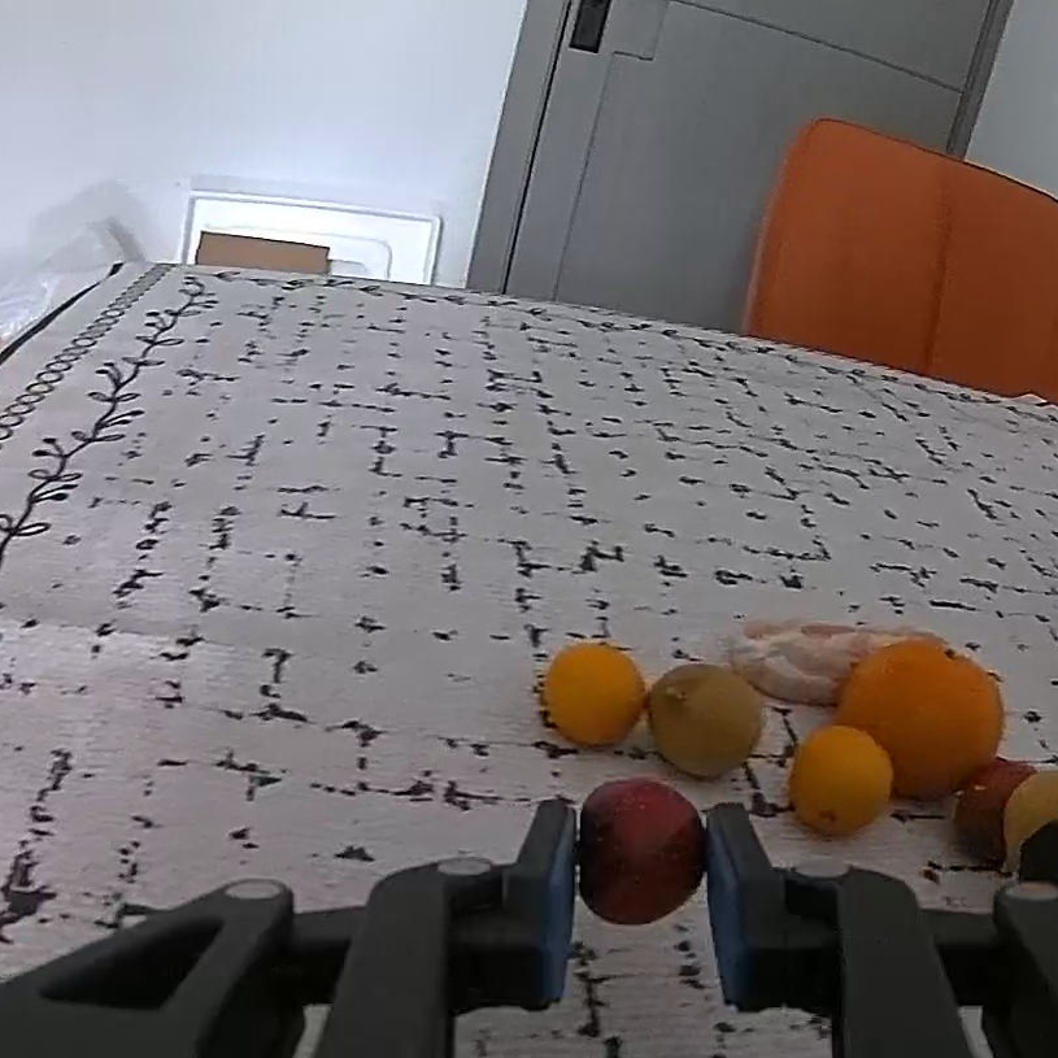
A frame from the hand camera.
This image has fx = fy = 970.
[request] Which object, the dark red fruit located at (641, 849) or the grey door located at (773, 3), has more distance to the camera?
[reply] It's the grey door.
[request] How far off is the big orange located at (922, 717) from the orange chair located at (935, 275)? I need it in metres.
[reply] I get 0.755 m.
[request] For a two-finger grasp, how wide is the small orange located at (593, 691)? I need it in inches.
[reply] That'd be about 1.0 in.
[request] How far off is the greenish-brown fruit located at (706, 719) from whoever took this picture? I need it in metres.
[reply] Close to 0.217 m.
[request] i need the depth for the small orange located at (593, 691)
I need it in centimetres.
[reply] Maybe 22.1 cm.
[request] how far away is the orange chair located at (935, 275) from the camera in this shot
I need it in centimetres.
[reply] Depth: 86.7 cm.
